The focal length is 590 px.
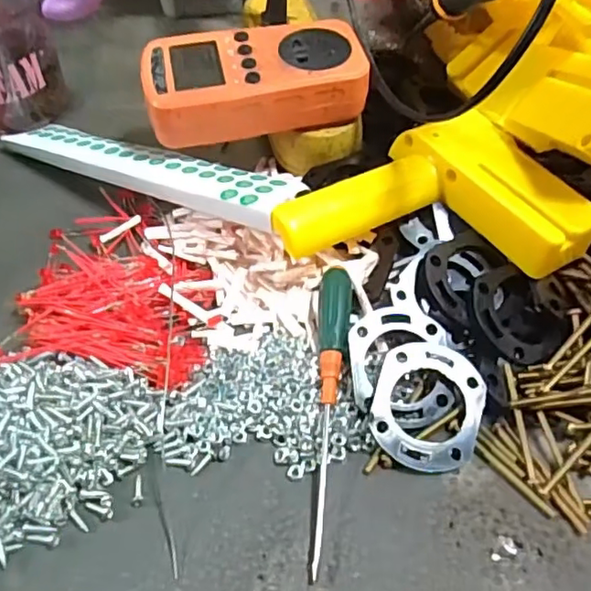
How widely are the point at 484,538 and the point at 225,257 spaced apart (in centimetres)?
19.0

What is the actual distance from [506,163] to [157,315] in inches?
7.90

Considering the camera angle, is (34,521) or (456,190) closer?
(34,521)

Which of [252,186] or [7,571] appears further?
[252,186]

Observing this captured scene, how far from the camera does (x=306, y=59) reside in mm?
346

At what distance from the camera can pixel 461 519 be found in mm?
259

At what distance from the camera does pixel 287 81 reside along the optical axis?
333mm

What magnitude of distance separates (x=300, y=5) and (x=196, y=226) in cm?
21.2

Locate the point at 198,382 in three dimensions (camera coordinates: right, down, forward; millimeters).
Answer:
(-49, 44, 295)

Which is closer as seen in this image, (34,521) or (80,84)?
(34,521)

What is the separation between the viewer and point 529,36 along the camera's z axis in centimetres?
23.1

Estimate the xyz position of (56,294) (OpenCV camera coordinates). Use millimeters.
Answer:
(-128, -1, 313)

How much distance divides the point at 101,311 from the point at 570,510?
0.241 meters

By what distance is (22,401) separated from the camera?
275mm

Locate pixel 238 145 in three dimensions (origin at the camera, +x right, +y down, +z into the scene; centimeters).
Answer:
(-4.0, -10.5, 41.6)

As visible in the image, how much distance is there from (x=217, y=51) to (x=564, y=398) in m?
0.266

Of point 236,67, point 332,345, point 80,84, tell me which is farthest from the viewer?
point 80,84

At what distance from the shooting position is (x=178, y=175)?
33.3 cm

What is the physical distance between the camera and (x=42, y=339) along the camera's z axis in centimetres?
30.0

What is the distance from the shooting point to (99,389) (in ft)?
0.921

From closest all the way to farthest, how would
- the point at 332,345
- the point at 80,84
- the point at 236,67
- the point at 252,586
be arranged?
the point at 252,586 → the point at 332,345 → the point at 236,67 → the point at 80,84

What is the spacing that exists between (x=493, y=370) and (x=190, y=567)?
0.548 feet

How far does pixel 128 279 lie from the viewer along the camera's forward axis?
0.322m
